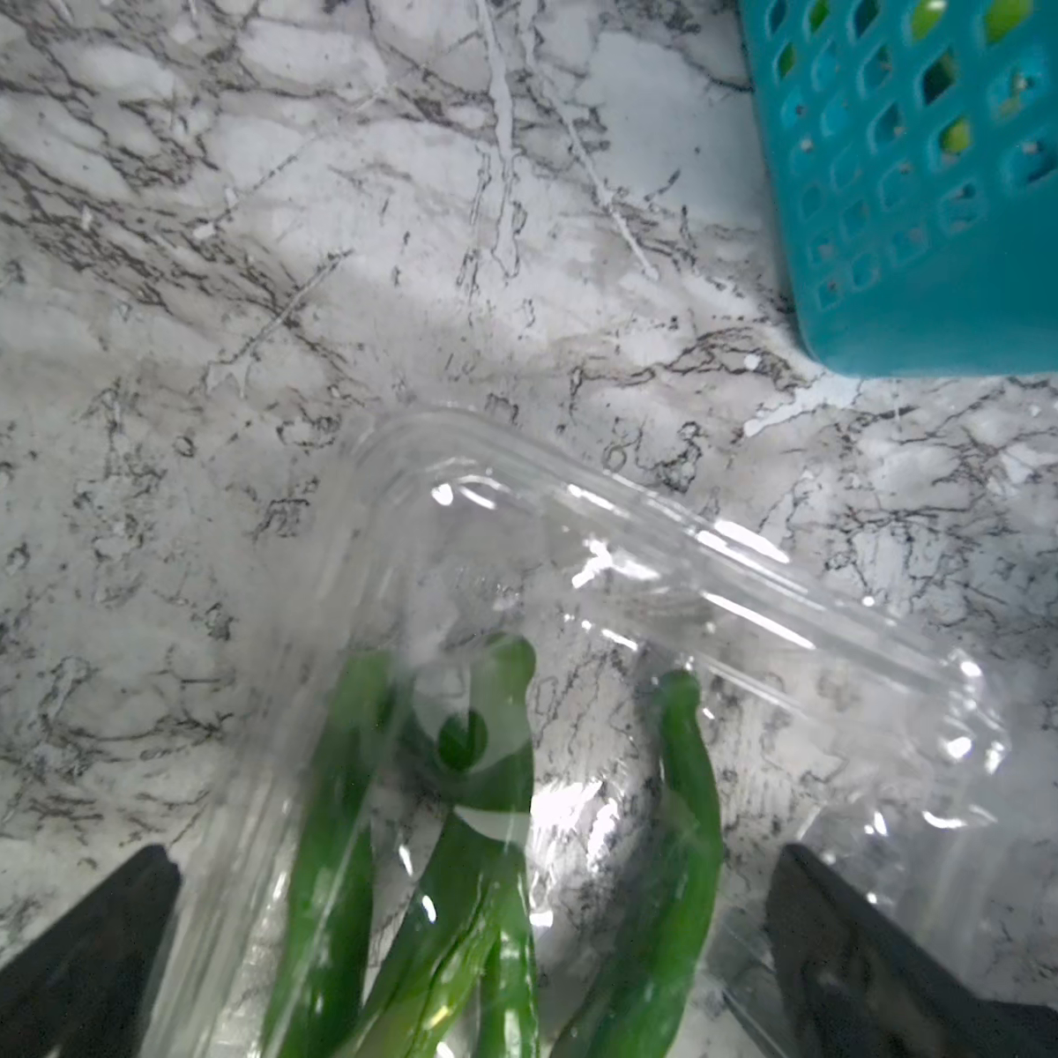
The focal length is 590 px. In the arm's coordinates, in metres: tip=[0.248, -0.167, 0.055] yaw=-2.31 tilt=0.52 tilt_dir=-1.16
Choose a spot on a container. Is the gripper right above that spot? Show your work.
Container: pixel (473, 538)
Where the gripper would land: (410, 761)
Error right in the image ≈ 0.015 m
Error up in the image ≈ 0.050 m
Image right, in the arm's axes = (cos(yaw), sin(yaw)) = (cos(-2.31), sin(-2.31)) = (-0.674, -0.739)
Image up, in the arm's axes = (-sin(yaw), cos(yaw)) = (0.739, -0.674)
Move = error right * image right + error up * image up = 0.015 * (-0.674, -0.739) + 0.050 * (0.739, -0.674) = (0.027, -0.045) m
Goal = tip + move = (0.248, -0.167) + (0.027, -0.045) = (0.275, -0.212) m
Length of the move = sqrt(0.027^2 + (-0.045)^2) = 0.052 m
Lined up (within 0.02 m)? 0.052 >= 0.02, so no
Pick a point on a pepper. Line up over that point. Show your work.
Pepper: pixel (344, 846)
Where the gripper would land: (410, 761)
Error right in the image ≈ -0.017 m
Error up in the image ≈ -0.011 m
Image right, in the arm's axes = (cos(yaw), sin(yaw)) = (cos(-2.31), sin(-2.31)) = (-0.674, -0.739)
Image up, in the arm's axes = (-sin(yaw), cos(yaw)) = (0.739, -0.674)
Move = error right * image right + error up * image up = -0.017 * (-0.674, -0.739) + (-0.011) * (0.739, -0.674) = (0.003, 0.020) m
Goal = tip + move = (0.248, -0.167) + (0.003, 0.020) = (0.251, -0.147) m
Length of the move = sqrt(0.003^2 + 0.020^2) = 0.02022 m
Lined up before the move (within 0.02 m)? 0.02022 >= 0.02, so no
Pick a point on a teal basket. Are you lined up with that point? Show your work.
Teal basket: pixel (1031, 160)
Where the gripper would land: (410, 761)
Error right in the image ≈ 0.092 m
Error up in the image ≈ 0.108 m
Image right, in the arm's axes = (cos(yaw), sin(yaw)) = (cos(-2.31), sin(-2.31)) = (-0.674, -0.739)
Image up, in the arm's axes = (-sin(yaw), cos(yaw)) = (0.739, -0.674)
Move = error right * image right + error up * image up = 0.092 * (-0.674, -0.739) + 0.108 * (0.739, -0.674) = (0.018, -0.141) m
Goal = tip + move = (0.248, -0.167) + (0.018, -0.141) = (0.266, -0.308) m
Length of the move = sqrt(0.018^2 + (-0.141)^2) = 0.142 m
Lined up (within 0.02 m)? 0.142 >= 0.02, so no
